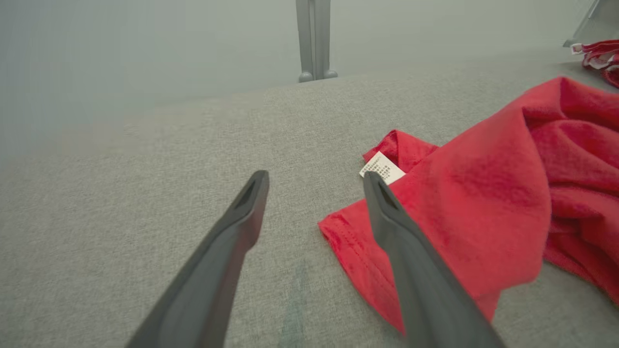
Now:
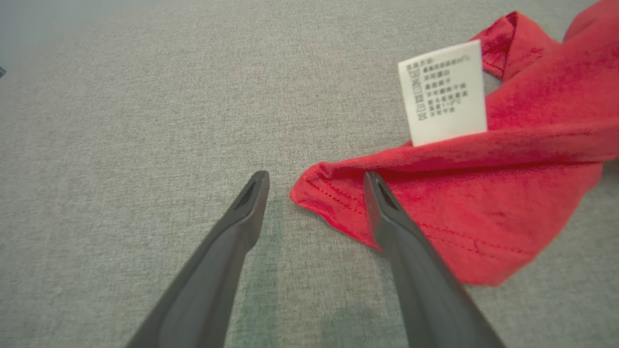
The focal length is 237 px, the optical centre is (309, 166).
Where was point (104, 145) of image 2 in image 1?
[66, 282]
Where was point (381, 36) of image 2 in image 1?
[303, 150]
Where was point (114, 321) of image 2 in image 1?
out of view
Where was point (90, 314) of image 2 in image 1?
out of view
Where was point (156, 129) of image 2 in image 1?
[113, 262]
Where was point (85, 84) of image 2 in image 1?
[49, 216]
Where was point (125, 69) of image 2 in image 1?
[86, 198]
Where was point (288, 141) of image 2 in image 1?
hidden
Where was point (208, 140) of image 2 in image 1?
[157, 269]
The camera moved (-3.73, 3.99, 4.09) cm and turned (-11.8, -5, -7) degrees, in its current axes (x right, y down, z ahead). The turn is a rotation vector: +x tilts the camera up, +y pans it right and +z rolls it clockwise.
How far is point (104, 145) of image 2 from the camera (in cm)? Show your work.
Match in image 1: (66, 282)
Lens distortion: too large to triangulate
Estimated depth ≈ 14.7 cm
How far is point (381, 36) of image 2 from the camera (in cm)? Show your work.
Match in image 1: (303, 150)
Lens distortion: small
Corrected for the turn = (303, 150) rotated by (11.8, 5, 7) degrees = (329, 100)
Parallax in y = 100 - 36 = 64 px
Pixels from centre = 100 - 166 = -66 px
Depth = (focal length · move down - pixels from centre · move ahead) / parallax = (237 · 3.99 - (-66) · 4.09) / 64 = (945.63 - (-269.94)) / 64 = 1215.57 / 64 = 19.0 cm
